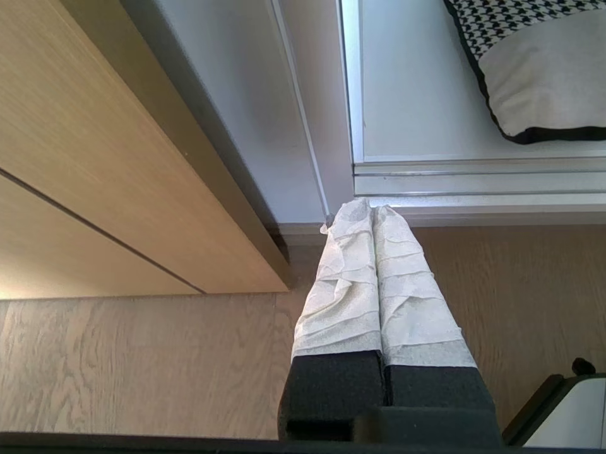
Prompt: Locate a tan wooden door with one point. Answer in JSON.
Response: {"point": [50, 157]}

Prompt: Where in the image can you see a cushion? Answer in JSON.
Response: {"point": [587, 69]}

